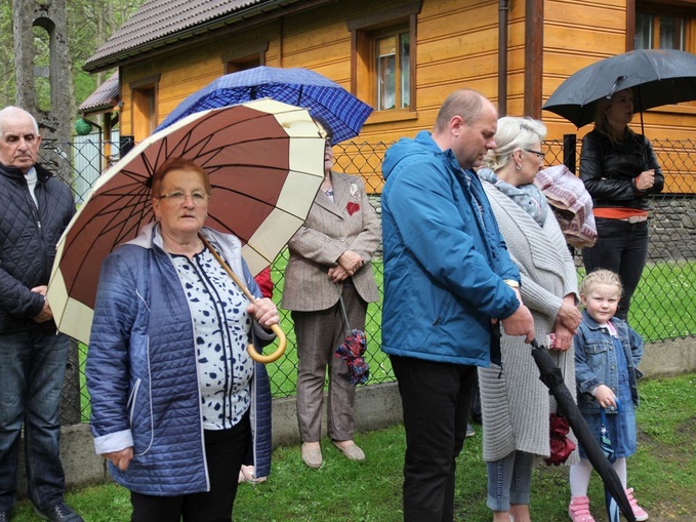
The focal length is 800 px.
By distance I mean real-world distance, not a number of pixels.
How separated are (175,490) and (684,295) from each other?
7.53 m

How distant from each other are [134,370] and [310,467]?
232 centimetres

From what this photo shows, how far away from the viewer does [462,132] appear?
3.27 meters

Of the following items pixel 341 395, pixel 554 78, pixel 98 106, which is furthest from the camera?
pixel 98 106

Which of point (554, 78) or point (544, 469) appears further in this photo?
point (554, 78)

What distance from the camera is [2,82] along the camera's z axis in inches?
1019

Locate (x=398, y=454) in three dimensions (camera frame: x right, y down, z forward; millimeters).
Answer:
(311, 1202, 4982)

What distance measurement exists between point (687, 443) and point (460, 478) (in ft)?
5.52

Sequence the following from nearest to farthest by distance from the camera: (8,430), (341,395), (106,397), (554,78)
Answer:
(106,397) → (8,430) → (341,395) → (554,78)

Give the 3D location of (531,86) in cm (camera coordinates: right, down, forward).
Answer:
(237, -225, 1039)

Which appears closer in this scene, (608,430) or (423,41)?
(608,430)

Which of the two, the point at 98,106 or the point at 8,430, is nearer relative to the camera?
the point at 8,430

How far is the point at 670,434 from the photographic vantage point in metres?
5.42

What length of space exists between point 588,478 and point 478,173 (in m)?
1.70

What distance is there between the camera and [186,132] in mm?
2788

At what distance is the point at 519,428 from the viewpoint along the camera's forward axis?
376cm

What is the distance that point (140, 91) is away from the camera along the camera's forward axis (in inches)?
780

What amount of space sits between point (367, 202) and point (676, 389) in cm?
307

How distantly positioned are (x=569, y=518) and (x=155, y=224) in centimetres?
273

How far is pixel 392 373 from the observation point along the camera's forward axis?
6.23 m

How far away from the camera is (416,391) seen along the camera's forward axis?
3.24 meters

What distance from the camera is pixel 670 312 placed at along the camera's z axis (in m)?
8.15

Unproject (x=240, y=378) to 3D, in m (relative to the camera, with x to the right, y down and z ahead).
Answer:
(-0.39, 0.43, 2.89)
